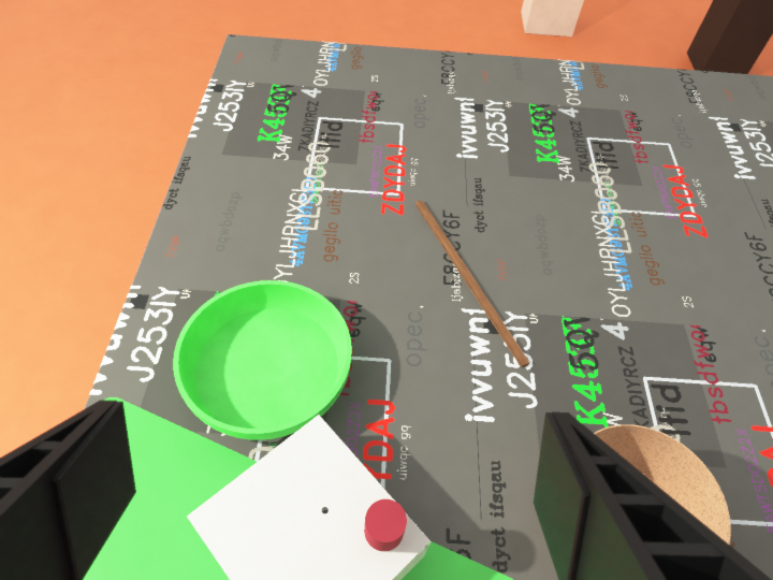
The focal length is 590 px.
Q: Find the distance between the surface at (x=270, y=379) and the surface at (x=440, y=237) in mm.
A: 235
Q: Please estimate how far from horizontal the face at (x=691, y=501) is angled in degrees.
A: 80
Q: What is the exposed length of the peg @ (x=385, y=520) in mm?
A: 26
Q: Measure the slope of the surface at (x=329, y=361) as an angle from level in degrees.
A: 0
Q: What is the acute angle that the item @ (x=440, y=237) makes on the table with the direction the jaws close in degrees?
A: 64
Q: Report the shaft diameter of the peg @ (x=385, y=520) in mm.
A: 27
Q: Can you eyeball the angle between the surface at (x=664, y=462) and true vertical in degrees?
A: 9
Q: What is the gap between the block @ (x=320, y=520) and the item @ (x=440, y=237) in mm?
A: 180
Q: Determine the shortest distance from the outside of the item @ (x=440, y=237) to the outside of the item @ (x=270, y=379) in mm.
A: 140
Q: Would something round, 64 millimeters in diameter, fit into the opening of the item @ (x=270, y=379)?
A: yes
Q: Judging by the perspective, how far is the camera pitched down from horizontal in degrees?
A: 54
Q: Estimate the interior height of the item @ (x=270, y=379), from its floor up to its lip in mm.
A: 28
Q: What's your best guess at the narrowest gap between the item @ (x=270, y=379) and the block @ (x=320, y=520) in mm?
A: 7
